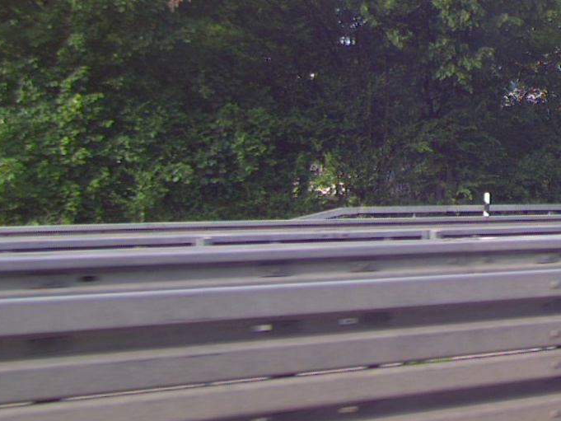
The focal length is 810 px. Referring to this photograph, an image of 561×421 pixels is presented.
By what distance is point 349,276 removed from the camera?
3200 mm

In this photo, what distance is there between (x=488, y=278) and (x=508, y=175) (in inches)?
800

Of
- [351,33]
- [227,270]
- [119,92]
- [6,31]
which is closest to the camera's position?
[227,270]

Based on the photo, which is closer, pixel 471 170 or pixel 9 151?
pixel 9 151

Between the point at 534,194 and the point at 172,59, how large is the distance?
34.1 feet

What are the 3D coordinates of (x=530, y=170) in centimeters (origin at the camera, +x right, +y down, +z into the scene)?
(715, -107, 2248)

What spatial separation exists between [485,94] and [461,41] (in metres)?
3.45

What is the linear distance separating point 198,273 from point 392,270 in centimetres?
76

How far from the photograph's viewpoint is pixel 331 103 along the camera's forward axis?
20.3m

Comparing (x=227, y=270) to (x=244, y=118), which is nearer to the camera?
(x=227, y=270)

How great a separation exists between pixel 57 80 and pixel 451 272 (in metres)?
16.5

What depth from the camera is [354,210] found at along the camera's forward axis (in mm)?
20739

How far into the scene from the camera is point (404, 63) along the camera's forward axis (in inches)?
941

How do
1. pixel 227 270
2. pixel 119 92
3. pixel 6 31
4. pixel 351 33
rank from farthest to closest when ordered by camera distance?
pixel 351 33, pixel 119 92, pixel 6 31, pixel 227 270

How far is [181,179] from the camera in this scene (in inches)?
778

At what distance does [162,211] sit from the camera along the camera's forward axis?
19279 mm

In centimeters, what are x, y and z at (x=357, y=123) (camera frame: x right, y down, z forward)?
(196, -212, 2056)

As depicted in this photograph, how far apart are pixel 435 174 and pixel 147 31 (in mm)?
8349

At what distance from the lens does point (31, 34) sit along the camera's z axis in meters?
17.9

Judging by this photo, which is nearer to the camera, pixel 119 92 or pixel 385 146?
pixel 119 92

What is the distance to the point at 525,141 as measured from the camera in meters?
23.6

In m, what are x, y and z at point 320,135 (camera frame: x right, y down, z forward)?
(1.02, -1.81, 20.50)

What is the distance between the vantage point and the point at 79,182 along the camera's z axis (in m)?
19.1
